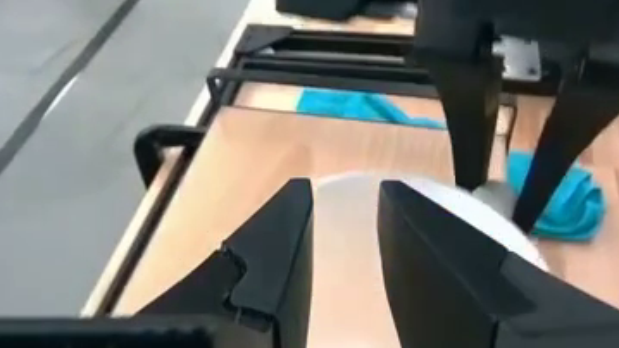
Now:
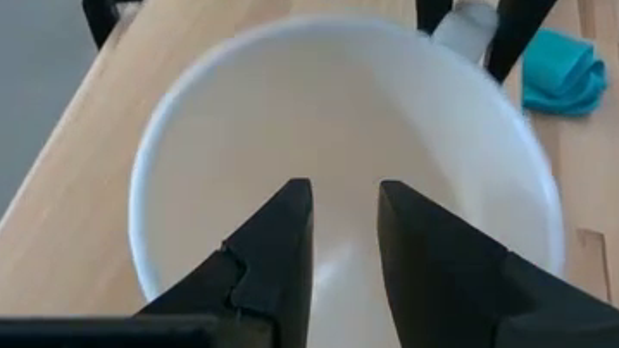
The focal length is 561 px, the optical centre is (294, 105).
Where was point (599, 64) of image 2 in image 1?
[596, 190]
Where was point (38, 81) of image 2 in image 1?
[80, 202]
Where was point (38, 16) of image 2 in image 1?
[82, 139]
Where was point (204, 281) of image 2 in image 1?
on the gripper
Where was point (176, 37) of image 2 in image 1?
[218, 193]
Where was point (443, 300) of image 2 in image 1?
on the gripper
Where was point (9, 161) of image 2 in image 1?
[50, 281]
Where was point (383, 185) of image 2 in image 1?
on the gripper
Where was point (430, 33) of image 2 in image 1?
moved
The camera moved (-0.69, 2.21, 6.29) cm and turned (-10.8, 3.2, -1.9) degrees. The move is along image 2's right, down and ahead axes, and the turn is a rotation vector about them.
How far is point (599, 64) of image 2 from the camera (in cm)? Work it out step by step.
Same point in image 1: (596, 190)
Lens distortion: small
Corrected for the turn = (596, 190) rotated by (10.8, -3.2, 1.9) degrees = (552, 92)
Shift in x = 552 − 599 = -47 px
Pixels from centre = 552 − 294 = 258 px
Depth = (focal length × move right − pixels from centre × move ahead) ÷ shift = (561 × (-0.69) − 258 × 6.29) ÷ (-47) = (-387.09 − 1622.82) ÷ (-47) = -2009.91 ÷ (-47) = 42.8 cm
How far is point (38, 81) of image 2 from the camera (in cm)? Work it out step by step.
Same point in image 1: (80, 202)
Lens distortion: small
Corrected for the turn = (80, 202) rotated by (10.8, -3.2, 1.9) degrees = (45, 89)
Shift in y = 89 − 81 = 8 px, too small to triangulate
Depth ≈ 153.7 cm
